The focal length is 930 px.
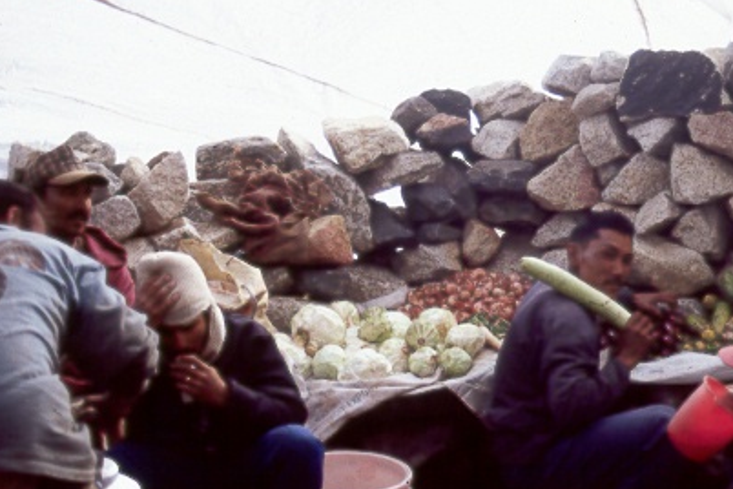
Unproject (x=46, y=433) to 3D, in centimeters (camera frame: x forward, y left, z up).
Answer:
(219, 74, -44)

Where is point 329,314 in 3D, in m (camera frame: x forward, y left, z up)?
(5.04, 0.20, -0.38)

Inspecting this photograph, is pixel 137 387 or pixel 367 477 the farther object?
pixel 367 477

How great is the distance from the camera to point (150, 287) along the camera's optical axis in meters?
3.01

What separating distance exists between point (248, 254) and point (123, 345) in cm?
315

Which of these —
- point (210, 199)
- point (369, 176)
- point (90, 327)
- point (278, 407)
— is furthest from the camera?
point (369, 176)

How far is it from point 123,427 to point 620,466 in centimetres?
167

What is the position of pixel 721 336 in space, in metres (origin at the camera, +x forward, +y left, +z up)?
(5.27, -2.05, -0.53)

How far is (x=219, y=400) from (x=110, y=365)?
0.56 meters

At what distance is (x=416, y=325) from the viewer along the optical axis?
15.9 ft

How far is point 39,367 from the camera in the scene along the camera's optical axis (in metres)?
2.22

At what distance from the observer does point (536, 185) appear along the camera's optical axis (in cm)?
634

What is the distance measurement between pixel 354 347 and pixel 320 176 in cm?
148

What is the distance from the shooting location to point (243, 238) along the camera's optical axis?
5.57 m

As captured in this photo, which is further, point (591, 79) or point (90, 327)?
point (591, 79)

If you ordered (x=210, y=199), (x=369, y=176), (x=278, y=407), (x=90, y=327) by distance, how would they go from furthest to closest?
1. (x=369, y=176)
2. (x=210, y=199)
3. (x=278, y=407)
4. (x=90, y=327)

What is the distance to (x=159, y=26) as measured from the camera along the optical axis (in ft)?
14.7

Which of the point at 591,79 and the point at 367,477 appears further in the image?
the point at 591,79

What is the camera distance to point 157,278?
119 inches

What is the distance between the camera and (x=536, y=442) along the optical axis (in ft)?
10.8

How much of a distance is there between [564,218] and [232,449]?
12.5 ft

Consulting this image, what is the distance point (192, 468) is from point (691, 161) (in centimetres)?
386

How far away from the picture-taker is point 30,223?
267 centimetres
